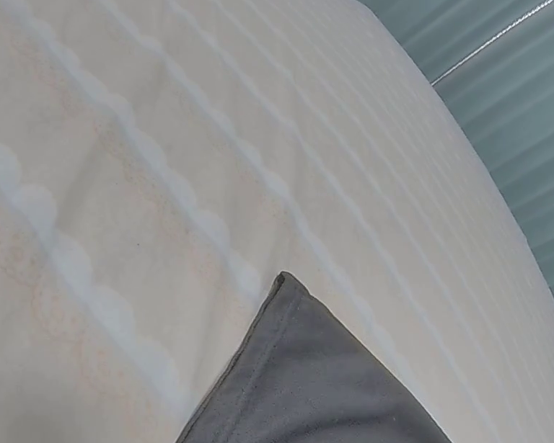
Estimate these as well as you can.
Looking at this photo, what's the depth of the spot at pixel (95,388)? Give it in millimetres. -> 123 mm.
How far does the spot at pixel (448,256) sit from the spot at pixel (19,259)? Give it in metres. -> 0.458 m.
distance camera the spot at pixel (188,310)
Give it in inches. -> 6.7 in.
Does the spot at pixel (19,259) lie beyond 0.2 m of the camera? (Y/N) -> N.
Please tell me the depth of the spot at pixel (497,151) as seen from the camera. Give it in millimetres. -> 1389 mm.
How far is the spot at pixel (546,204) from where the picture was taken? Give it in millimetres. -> 1361 mm.
